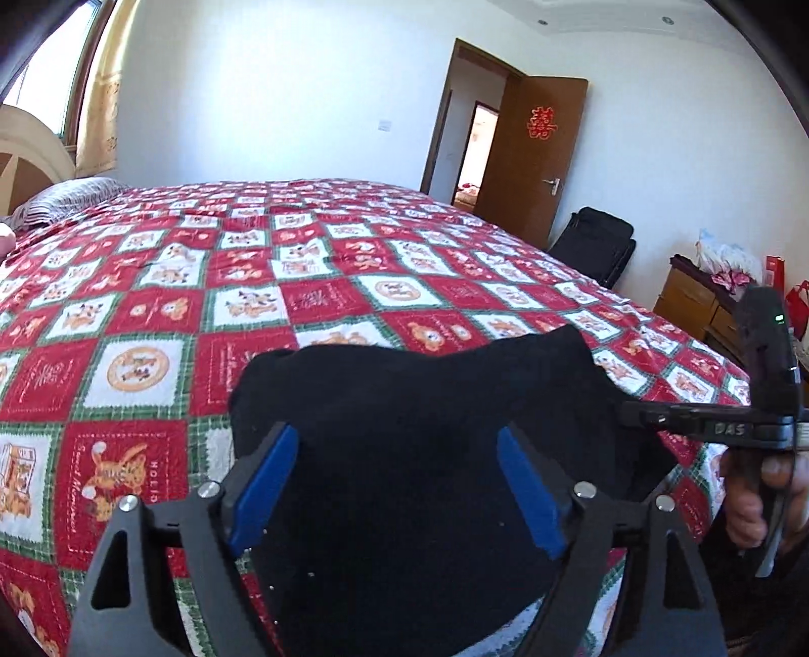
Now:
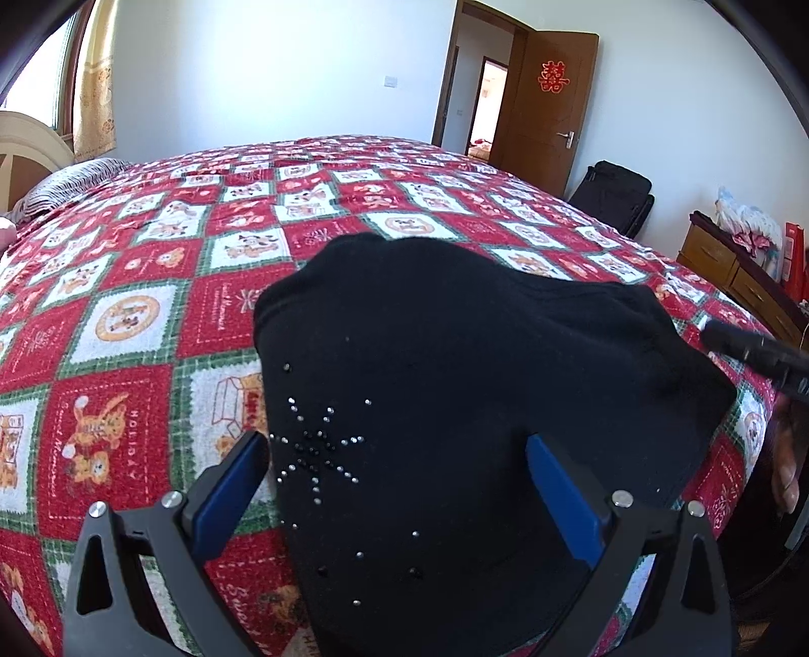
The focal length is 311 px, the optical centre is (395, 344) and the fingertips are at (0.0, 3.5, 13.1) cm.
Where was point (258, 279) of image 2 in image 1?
[260, 341]
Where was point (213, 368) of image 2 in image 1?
[225, 428]
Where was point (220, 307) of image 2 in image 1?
[227, 368]
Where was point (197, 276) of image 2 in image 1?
[202, 333]
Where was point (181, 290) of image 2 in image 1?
[188, 346]
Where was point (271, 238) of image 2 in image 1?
[269, 297]
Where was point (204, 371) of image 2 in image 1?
[217, 430]
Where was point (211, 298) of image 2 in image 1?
[217, 358]
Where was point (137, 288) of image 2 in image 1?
[145, 338]
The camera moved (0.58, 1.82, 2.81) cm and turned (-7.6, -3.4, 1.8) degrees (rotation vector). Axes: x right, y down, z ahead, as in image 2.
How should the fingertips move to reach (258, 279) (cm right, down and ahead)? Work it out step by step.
Same point in image 1: (260, 341)
Lens distortion: too large to triangulate
Estimated depth ~ 21.3 cm
Right of the camera ~ -10.2 cm
Down from the camera ~ -4.9 cm
Offset = (right, down, depth) - fingertips = (-10.2, -4.9, 21.3) - (0.0, 3.5, 13.1) = (-10.2, -8.4, 8.2) cm
Between the fingers? no
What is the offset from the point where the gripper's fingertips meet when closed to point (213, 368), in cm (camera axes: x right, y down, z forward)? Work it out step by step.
Same point in image 1: (225, 428)
Lens distortion: significant, but it mostly cancels in the depth
Without the rotation = (225, 428) rotated by (7.6, 3.4, -1.8) degrees = (254, 388)
Parallax in x = 254 - 213 = 41 px
Pixels from centre = 254 - 395 = -141 px
Depth = (focal length * move right - pixels from centre * move ahead) / parallax = (311 * 0.58 - (-141) * 2.81) / 41 = (180.38 - (-396.21)) / 41 = 576.59 / 41 = 14.1 cm
Right of the camera ~ -9.5 cm
Down from the camera ~ 1.2 cm
Offset = (right, down, depth) - fingertips = (-9.5, 1.2, 14.1) - (0.0, 3.5, 13.1) = (-9.5, -2.3, 1.0) cm
Between the fingers? no
